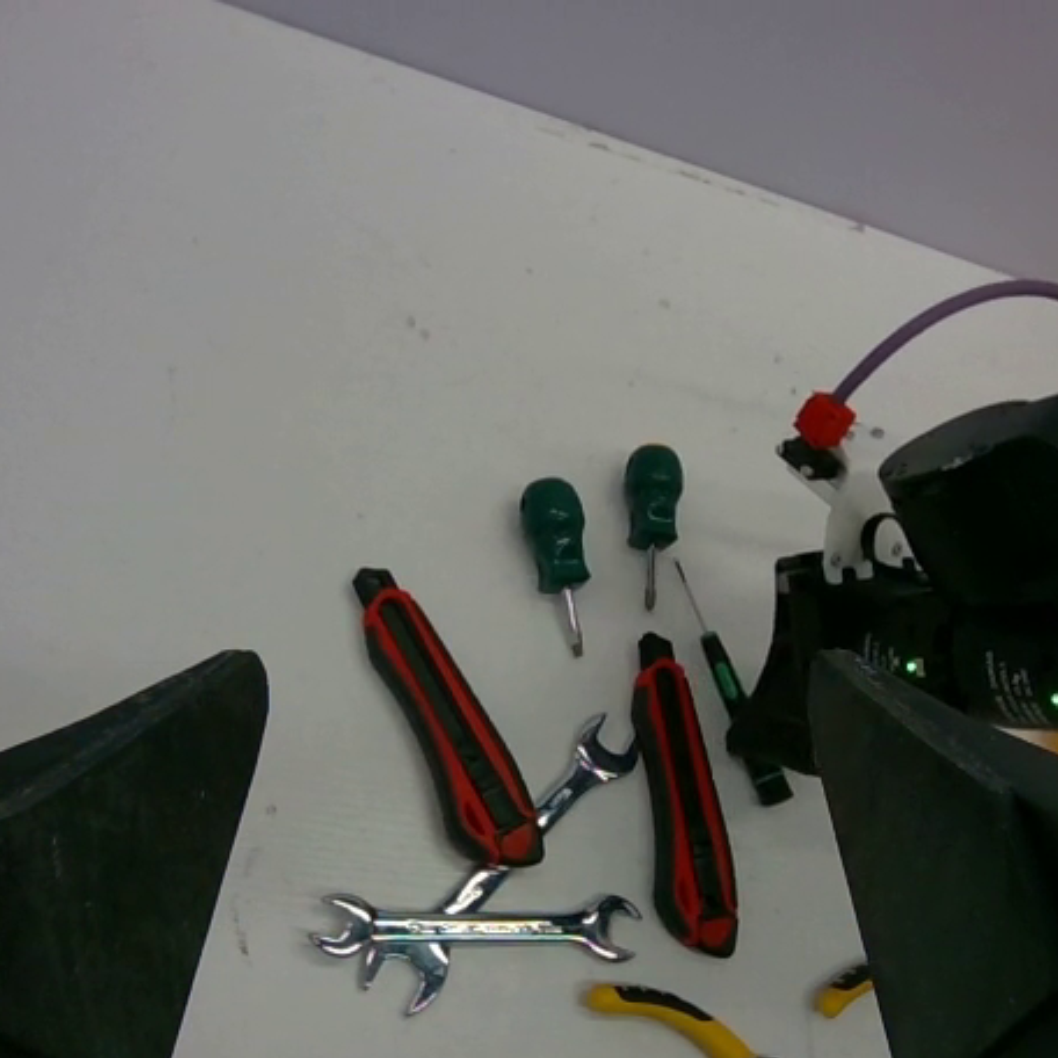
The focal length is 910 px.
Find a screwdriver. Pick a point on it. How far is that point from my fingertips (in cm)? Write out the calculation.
Where the fingertips would meet: pixel (533, 669), depth ≈ 14.9 cm
Screwdriver: pixel (653, 469), depth ≈ 50.8 cm
Forward = object depth − fingertip depth = 50.8 − 14.9 = 35.9 cm
Right of the fingertips ≈ 5.2 cm
Down from the fingertips ≈ -7.2 cm
Straight-line distance = √(forward² + right² + down²) = √(35.9² + 5.2² + (-7.2)²) = 37.0 cm
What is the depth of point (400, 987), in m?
0.372
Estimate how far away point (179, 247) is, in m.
0.495
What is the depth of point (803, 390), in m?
0.628
